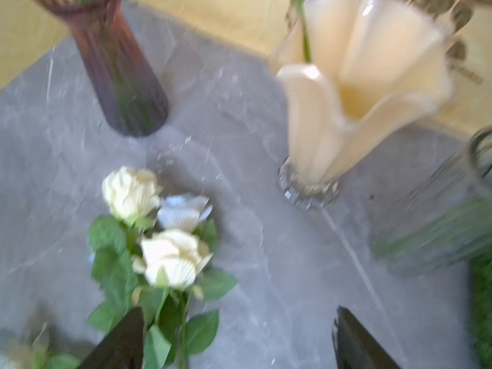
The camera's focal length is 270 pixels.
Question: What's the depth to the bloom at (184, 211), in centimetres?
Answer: Around 32.8 cm.

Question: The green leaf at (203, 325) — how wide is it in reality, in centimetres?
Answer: 3.6 cm

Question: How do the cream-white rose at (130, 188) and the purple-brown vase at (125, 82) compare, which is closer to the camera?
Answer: The cream-white rose, by the look of it.

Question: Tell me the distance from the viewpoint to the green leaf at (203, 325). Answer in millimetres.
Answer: The depth is 322 mm.

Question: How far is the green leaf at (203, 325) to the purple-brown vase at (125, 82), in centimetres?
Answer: Close to 30.6 cm.

